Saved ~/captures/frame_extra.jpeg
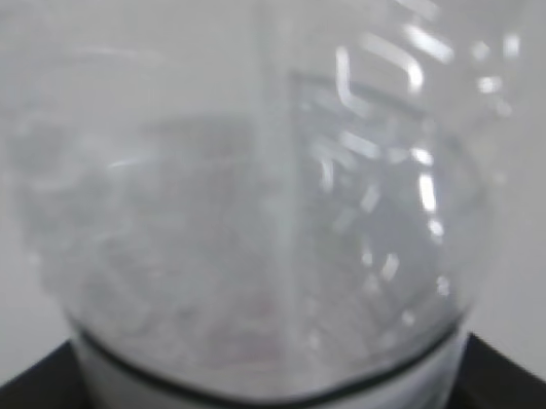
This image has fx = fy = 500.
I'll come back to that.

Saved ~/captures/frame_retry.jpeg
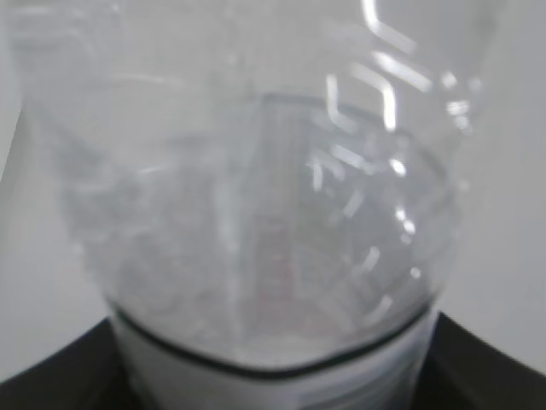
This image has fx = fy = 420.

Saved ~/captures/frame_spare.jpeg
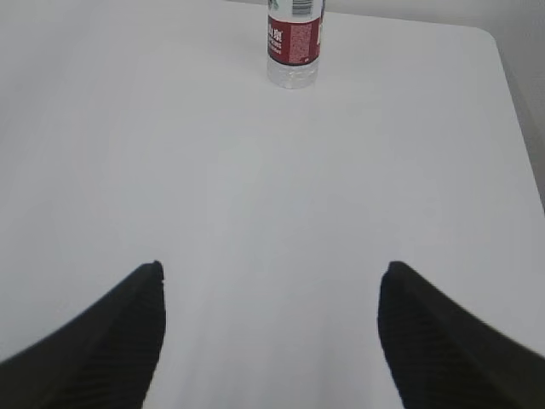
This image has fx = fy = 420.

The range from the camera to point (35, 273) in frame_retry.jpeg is 0.37 meters.
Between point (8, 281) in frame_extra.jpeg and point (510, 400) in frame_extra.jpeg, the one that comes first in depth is point (510, 400) in frame_extra.jpeg.
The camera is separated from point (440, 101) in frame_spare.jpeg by 0.51 meters.
